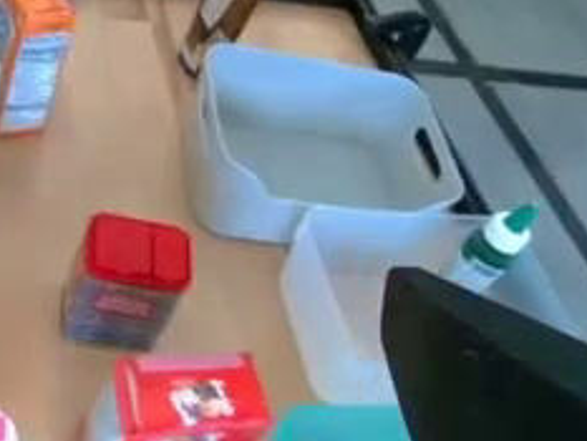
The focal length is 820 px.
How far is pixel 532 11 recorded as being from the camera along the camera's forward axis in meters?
3.043

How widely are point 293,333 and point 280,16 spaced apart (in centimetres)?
38.1

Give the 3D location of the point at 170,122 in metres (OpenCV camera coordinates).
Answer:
(-0.106, -0.084, 0.690)

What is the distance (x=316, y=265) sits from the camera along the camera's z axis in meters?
0.571

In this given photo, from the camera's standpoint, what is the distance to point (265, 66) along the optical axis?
0.670 meters

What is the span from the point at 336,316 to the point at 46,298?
0.621 feet

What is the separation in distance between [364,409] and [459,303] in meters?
0.420

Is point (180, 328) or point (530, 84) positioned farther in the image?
point (530, 84)

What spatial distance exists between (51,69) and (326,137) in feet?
0.894

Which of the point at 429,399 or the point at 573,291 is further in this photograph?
the point at 573,291

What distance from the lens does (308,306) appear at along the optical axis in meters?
0.587

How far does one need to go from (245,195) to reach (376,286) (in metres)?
0.141

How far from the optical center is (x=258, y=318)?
23.65 inches

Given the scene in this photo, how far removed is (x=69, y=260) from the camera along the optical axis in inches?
22.06

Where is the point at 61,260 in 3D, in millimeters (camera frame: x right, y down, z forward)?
(-162, 29, 557)

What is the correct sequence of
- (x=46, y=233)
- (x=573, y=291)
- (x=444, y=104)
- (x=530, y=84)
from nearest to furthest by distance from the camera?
(x=46, y=233), (x=573, y=291), (x=444, y=104), (x=530, y=84)

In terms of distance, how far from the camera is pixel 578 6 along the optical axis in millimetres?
3201

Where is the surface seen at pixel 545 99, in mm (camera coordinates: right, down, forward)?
(740, -373, 2681)

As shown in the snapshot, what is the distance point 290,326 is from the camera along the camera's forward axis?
0.610 metres

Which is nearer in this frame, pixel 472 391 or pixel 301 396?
pixel 472 391

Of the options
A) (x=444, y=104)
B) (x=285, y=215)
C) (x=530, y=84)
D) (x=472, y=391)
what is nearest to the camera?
(x=472, y=391)

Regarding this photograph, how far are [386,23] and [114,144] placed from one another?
1.182 feet

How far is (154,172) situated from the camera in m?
0.645
